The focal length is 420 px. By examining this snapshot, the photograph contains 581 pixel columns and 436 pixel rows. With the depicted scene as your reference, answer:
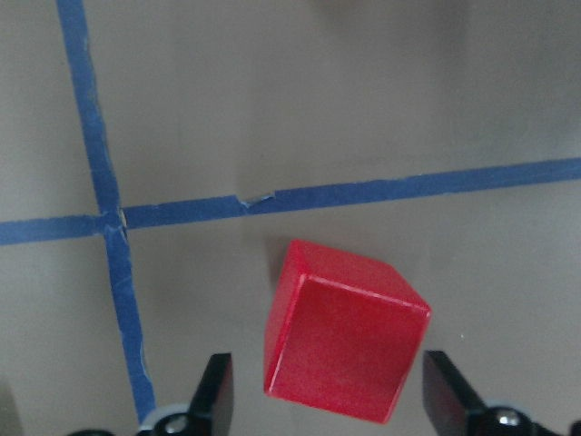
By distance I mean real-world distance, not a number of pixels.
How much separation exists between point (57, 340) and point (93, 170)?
0.081 m

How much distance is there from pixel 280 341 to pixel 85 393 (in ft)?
0.371

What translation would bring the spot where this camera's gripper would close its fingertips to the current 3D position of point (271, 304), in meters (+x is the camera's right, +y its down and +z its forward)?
(-0.022, -0.018, 0.035)

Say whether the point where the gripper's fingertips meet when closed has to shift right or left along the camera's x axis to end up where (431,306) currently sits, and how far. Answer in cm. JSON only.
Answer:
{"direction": "right", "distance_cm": 5.3}

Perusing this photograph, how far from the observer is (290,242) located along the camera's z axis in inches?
7.39

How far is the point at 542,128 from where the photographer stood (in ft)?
0.604

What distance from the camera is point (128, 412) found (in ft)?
0.664

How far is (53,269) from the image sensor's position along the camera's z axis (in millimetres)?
185

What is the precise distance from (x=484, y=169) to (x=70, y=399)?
219 mm

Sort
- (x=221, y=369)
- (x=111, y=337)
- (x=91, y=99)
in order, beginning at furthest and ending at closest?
(x=111, y=337) → (x=91, y=99) → (x=221, y=369)

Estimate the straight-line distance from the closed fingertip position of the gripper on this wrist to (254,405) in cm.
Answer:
6.4

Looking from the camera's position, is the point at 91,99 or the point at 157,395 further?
the point at 157,395

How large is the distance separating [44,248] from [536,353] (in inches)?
9.33

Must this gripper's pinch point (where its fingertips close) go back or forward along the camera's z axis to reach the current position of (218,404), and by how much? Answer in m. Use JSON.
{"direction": "back", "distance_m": 0.031}

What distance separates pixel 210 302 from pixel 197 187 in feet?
0.175

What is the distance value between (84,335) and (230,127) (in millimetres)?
116

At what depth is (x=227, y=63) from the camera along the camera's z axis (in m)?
0.171

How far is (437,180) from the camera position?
18.7 centimetres

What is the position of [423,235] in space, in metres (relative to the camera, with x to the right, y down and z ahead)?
(0.059, 0.007, 0.192)

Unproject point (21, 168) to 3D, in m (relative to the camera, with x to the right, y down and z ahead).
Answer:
(-0.113, -0.021, 0.175)

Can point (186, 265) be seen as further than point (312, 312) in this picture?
Yes

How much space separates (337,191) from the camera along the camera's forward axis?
0.607 ft

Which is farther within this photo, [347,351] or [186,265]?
[186,265]

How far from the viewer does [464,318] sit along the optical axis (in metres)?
0.202

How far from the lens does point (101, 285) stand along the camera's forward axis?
18.8 cm

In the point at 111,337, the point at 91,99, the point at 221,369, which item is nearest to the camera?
the point at 221,369

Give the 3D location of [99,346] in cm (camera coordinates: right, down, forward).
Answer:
(-8.9, 5.9, 19.4)
